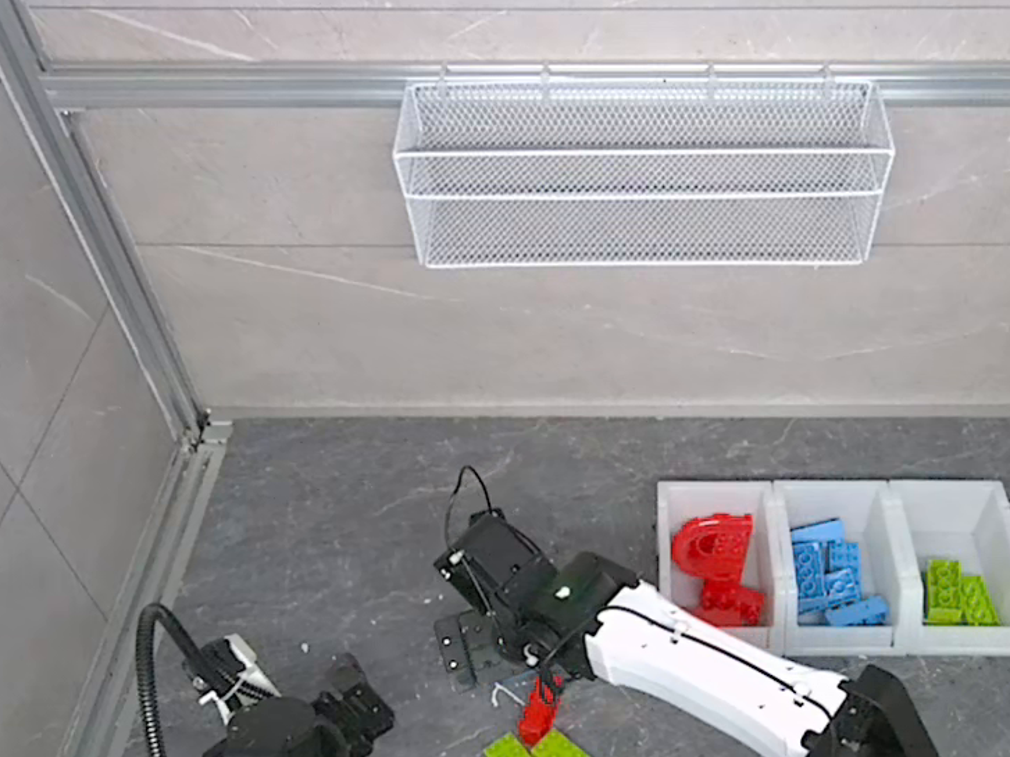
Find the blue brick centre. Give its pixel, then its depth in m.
(816, 582), 1.005 m
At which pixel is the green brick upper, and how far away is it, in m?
(555, 750), 0.935 m
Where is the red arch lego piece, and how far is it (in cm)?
(713, 546), 104.5 cm
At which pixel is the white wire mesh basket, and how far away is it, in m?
(792, 185), 0.899 m
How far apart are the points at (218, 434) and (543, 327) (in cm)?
42.9
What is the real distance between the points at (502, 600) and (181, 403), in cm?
66.6
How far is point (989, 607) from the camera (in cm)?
104.5
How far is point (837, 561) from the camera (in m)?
1.07
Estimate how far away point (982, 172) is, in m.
1.03
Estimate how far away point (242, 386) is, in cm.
124.5
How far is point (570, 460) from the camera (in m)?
1.19
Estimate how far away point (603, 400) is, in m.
1.25
